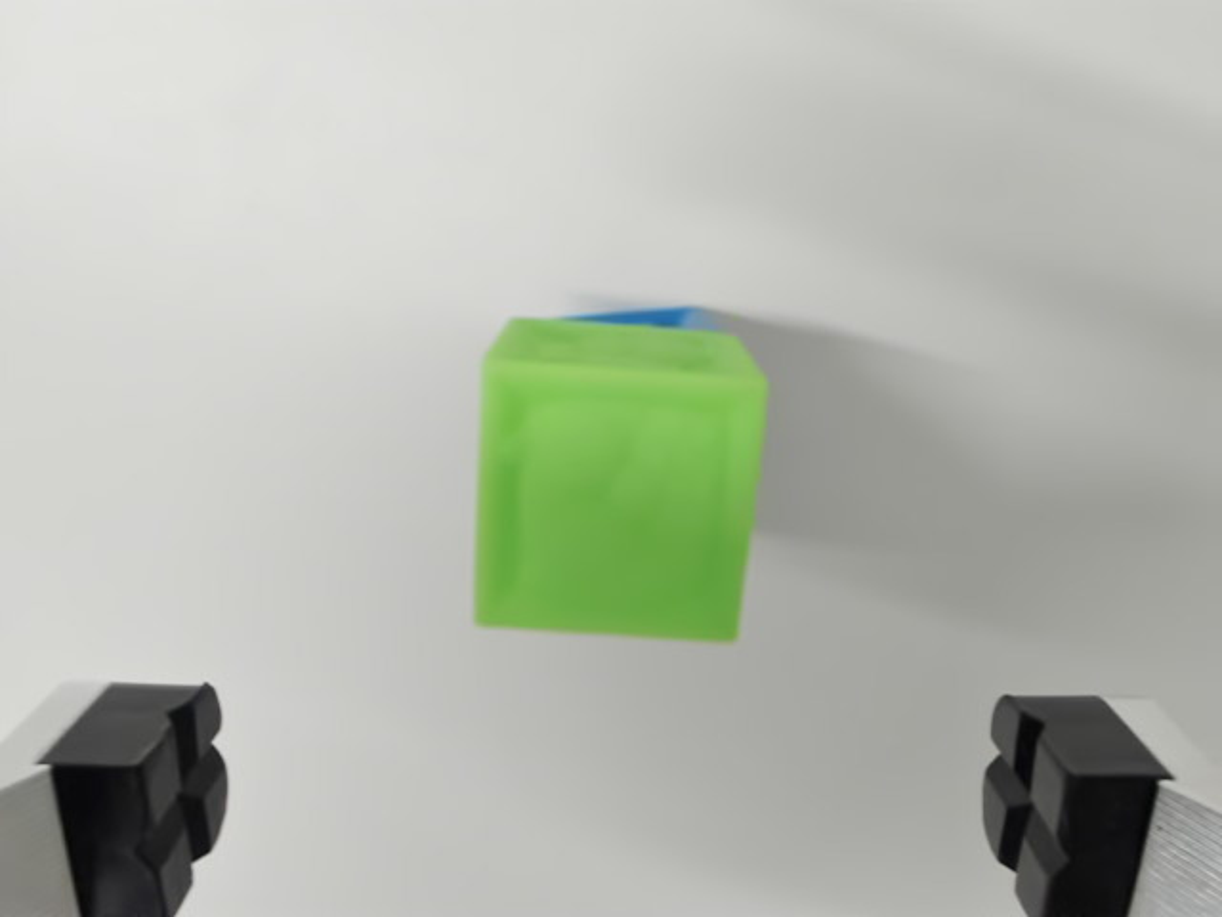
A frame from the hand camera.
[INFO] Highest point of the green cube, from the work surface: 9.8 cm.
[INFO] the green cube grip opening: 5.3 cm.
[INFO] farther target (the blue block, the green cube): The blue block.
